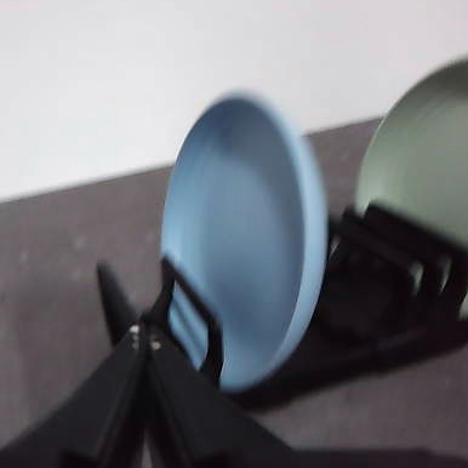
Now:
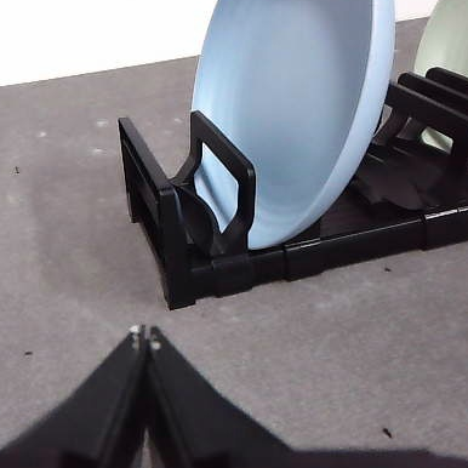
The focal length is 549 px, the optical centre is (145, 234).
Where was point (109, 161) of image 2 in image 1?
[89, 287]
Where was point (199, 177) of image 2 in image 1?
[172, 314]
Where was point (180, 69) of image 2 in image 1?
[150, 182]
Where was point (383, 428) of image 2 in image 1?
out of view
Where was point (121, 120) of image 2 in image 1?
[99, 263]
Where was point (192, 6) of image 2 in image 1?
[158, 125]
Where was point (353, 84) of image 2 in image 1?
[299, 247]
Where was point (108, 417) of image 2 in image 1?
on the gripper
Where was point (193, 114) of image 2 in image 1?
[163, 256]
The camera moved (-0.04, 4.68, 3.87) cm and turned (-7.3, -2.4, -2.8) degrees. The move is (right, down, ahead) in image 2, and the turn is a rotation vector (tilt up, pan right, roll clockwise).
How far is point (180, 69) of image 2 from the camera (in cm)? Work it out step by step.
In image 1: (150, 182)
Lens distortion: small
Without the rotation = (150, 182) rotated by (7.3, 2.4, 2.8) degrees = (178, 111)
Shift in y = 111 - 69 = 42 px
Pixels from centre = 111 - 234 = -123 px
Depth = (focal length * move down - pixels from centre * move ahead) / shift = (549 * 4.68 - (-123) * 3.87) / 42 = (2569.32 - (-476.01)) / 42 = 3045.33 / 42 = 72.5 cm
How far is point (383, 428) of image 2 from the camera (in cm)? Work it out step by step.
In image 1: out of view, so can't triangulate
Depth ~ 24.6 cm
